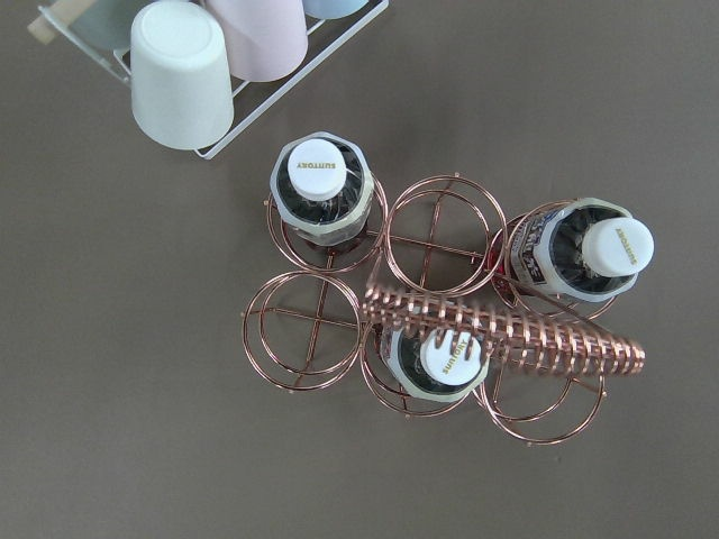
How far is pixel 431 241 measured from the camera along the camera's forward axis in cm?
47.7

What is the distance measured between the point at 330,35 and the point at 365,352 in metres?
0.296

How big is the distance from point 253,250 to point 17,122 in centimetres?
27.0

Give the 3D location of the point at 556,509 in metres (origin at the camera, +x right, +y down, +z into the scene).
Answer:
(0.176, 0.212, 0.466)

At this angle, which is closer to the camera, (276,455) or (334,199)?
(334,199)

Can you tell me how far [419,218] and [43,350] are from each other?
0.385 meters

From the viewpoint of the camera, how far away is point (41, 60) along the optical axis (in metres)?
0.512

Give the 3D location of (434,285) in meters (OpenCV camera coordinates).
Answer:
(0.068, 0.012, 0.478)

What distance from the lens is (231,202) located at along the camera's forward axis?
49.5 cm

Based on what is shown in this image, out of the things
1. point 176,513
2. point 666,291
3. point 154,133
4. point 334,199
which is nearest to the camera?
point 334,199

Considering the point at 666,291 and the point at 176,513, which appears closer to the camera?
the point at 666,291

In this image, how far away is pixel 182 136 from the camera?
1.247ft

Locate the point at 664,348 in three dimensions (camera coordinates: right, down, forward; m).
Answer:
(0.270, 0.067, 0.462)

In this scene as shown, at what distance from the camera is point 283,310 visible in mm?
487

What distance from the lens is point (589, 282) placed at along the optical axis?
0.314m

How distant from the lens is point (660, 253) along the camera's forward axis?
465 mm

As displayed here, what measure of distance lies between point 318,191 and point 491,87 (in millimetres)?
268

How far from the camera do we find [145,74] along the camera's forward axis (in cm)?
33.8

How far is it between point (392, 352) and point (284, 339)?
0.210 m

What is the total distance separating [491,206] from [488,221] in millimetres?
15

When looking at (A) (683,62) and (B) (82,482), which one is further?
(B) (82,482)

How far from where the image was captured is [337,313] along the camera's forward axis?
48.5cm

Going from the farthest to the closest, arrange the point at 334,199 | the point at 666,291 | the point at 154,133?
1. the point at 666,291
2. the point at 154,133
3. the point at 334,199
